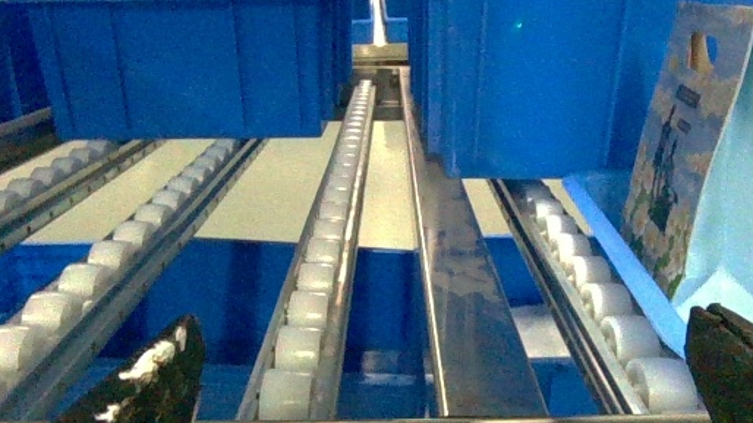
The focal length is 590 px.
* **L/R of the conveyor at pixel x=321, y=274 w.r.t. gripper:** left
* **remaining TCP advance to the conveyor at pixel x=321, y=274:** 22 centimetres
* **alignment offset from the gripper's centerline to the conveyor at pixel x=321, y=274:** left by 6 centimetres, down by 16 centimetres
